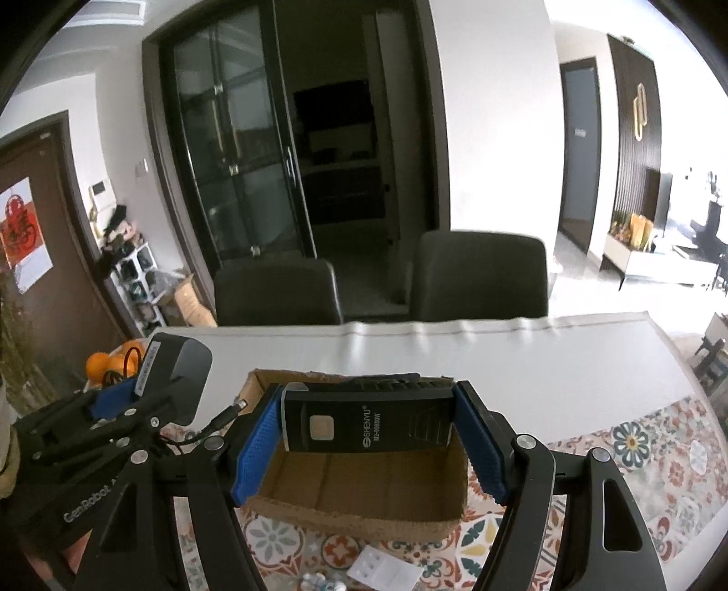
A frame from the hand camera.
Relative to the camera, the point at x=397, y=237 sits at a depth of 62.1 in.
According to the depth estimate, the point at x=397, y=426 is 4.2 in from the camera.
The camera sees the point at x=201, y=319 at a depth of 65.7 in.
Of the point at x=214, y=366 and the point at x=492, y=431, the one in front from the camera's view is the point at x=492, y=431.
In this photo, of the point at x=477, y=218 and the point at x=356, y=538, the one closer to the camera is the point at x=356, y=538.
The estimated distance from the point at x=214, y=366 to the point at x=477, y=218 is 49.0 in.
